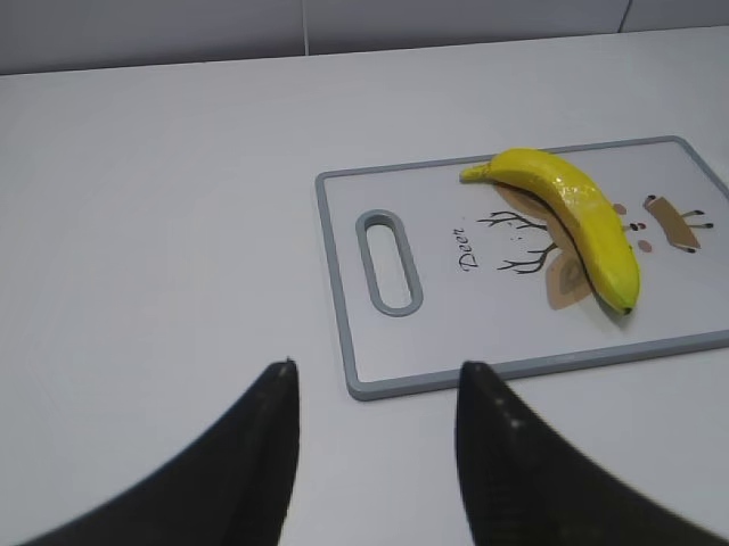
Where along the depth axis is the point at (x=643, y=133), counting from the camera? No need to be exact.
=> 552 millimetres
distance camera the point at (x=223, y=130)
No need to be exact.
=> 565 millimetres
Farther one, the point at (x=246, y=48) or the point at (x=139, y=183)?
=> the point at (x=246, y=48)
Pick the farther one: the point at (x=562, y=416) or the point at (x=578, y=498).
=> the point at (x=562, y=416)
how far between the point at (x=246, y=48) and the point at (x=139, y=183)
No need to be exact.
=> 243 millimetres
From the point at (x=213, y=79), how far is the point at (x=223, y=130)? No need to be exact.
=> 98 millimetres
